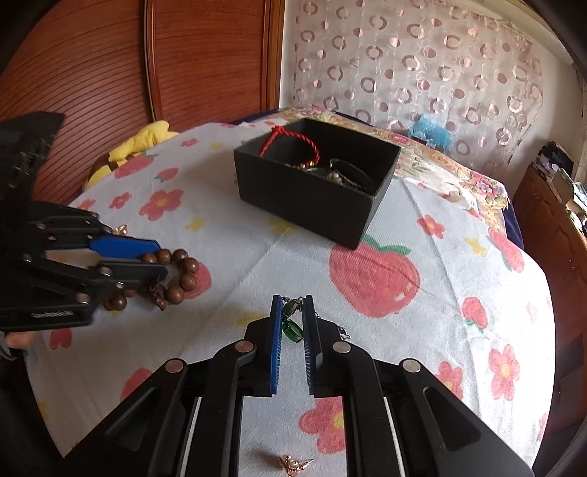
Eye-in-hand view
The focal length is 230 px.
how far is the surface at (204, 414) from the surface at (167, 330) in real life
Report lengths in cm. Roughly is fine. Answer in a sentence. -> The actual distance between the surface at (167, 330) and the surface at (204, 414) is close to 11 cm.
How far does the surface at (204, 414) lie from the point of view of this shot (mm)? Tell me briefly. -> The surface at (204, 414) sits 46 mm from the camera.
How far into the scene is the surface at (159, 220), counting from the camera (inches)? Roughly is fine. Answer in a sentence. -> In camera coordinates, the surface at (159, 220) has a depth of 8 in.
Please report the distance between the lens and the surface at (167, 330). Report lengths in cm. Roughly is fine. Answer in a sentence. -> In camera coordinates, the surface at (167, 330) has a depth of 13 cm.
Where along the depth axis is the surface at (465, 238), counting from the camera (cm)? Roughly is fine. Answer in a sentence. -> The camera is separated from the surface at (465, 238) by 21 cm.
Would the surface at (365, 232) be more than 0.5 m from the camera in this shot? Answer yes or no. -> no
